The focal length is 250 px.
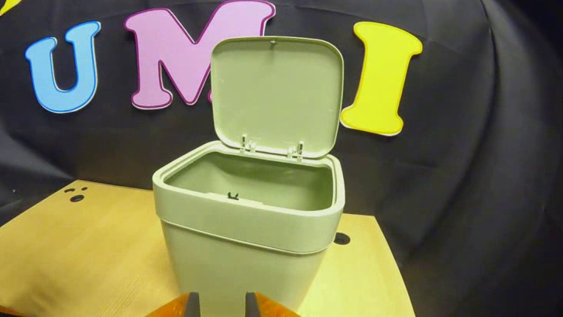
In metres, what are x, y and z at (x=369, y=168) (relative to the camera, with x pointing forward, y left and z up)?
(0.610, -0.227, -0.022)

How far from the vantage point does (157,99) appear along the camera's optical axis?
522mm

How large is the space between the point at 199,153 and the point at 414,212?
0.660 metres

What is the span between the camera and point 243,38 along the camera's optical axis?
31.3 centimetres

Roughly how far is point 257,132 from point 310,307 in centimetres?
35.4

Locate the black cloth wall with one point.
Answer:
[461, 160]

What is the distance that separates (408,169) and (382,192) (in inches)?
4.10

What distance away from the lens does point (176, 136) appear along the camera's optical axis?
57.8cm

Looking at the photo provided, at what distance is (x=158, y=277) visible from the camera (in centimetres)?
38.7

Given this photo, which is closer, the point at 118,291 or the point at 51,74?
the point at 118,291

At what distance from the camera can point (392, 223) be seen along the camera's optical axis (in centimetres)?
69.7

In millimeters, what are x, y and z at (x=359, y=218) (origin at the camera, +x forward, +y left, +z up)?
(688, -238, -190)

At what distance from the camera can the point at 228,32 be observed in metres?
0.448

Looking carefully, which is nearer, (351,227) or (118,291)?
(118,291)

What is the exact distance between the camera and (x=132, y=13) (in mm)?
408

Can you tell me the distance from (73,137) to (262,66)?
25.39 inches

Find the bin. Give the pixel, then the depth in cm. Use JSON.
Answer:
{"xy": [245, 253], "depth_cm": 21.3}

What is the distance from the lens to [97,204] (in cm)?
59.5

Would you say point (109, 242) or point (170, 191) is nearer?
point (170, 191)
